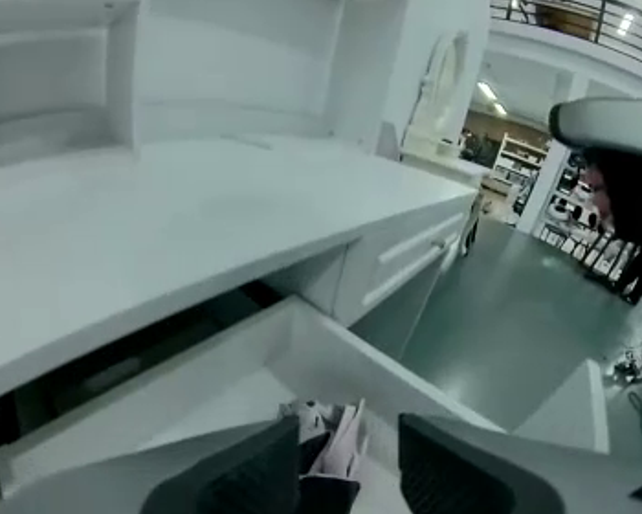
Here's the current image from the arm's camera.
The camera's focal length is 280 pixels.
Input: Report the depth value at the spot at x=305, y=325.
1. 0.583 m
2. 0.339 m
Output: 2.
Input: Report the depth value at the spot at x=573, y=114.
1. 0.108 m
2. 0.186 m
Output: 1.
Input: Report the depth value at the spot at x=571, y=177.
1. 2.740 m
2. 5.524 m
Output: 1.
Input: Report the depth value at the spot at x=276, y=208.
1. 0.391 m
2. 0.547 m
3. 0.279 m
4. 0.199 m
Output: 3.
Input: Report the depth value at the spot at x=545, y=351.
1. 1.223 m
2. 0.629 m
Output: 1.
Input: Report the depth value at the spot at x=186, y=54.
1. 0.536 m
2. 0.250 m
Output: 1.
